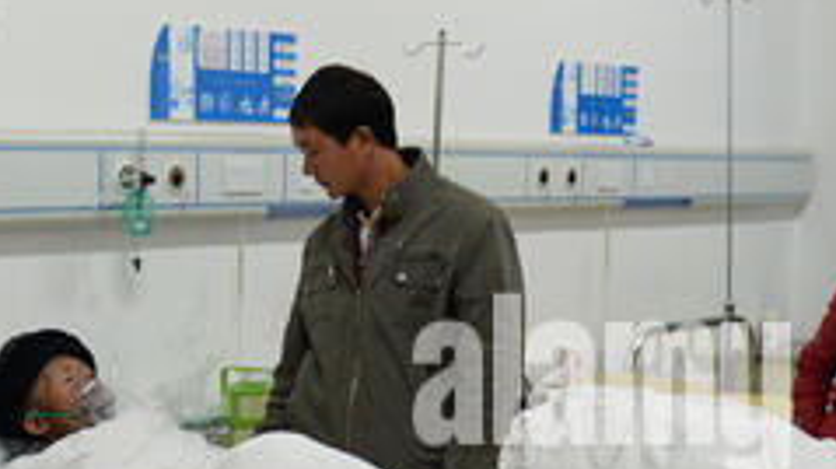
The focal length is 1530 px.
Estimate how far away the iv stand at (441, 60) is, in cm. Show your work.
Edge pixels: (477, 42), (432, 165)
Real size ≈ 32.6 cm
Apparent size = sqrt((477 - 432)^2 + (165 - 42)^2) = 131 px
Depth = focal length * real size / apparent size = 1530 * 32.6 / 131 = 380.7 cm
